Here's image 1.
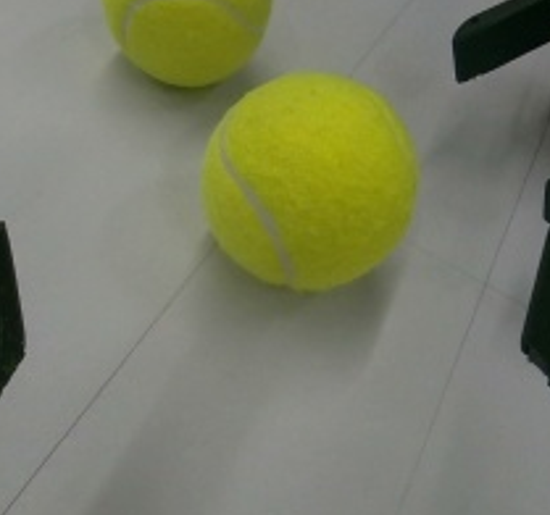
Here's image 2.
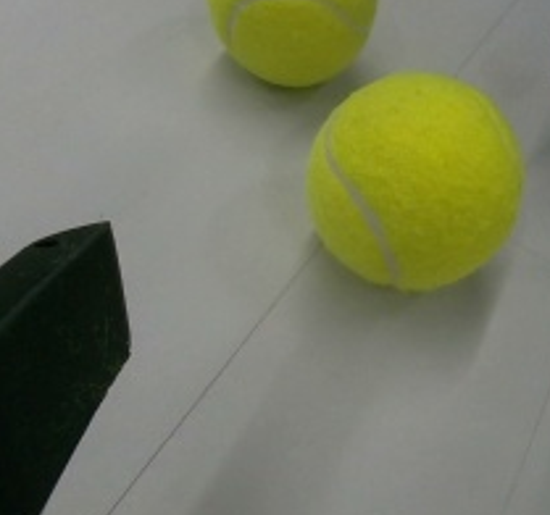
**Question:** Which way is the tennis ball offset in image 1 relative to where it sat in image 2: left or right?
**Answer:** left

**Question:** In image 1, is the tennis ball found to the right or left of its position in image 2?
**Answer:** left

